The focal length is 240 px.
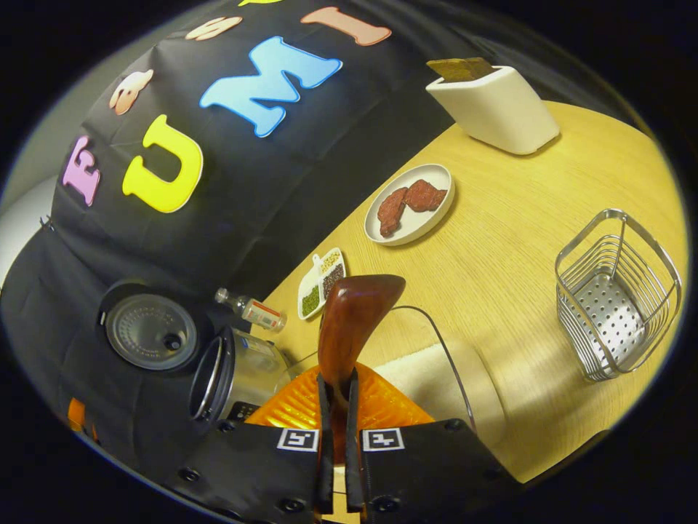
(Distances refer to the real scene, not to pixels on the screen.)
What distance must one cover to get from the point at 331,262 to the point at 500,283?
1.283ft

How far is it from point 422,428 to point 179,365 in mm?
502

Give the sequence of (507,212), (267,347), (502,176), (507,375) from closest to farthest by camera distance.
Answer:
(507,375) < (507,212) < (502,176) < (267,347)

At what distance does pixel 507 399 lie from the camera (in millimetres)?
140

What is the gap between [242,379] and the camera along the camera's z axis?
0.257 meters

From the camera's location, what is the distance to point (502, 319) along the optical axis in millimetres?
201

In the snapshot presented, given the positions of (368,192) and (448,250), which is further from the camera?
(368,192)

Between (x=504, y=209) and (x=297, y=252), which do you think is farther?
(x=297, y=252)

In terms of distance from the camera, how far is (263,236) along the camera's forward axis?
71.5cm

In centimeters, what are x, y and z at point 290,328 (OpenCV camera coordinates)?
(-14.5, 18.8, 55.0)

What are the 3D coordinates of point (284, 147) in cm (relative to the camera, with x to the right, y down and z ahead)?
(-17.8, -36.8, 56.9)

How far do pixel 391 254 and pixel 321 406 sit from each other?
1.164 feet

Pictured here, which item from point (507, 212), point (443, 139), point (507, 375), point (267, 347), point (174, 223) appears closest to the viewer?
point (507, 375)

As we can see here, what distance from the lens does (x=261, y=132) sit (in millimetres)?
531

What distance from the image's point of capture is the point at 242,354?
0.957 feet

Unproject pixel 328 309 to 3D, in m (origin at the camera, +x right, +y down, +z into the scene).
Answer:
(-0.008, 0.022, 0.094)

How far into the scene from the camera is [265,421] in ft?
0.228

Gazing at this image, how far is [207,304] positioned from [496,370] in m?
0.981

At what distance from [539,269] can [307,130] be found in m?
0.640

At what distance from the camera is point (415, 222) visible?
1.321 ft

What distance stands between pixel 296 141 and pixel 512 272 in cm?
62.1

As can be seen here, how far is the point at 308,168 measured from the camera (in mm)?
616

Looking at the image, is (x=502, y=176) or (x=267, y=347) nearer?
(x=502, y=176)
